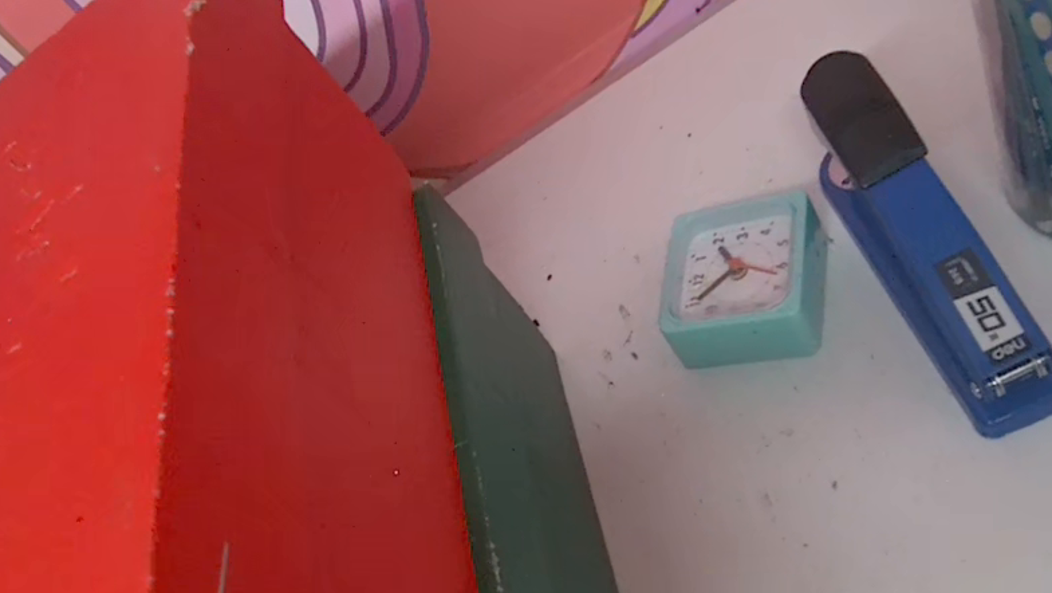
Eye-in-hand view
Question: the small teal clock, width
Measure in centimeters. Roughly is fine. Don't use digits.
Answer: seven centimetres

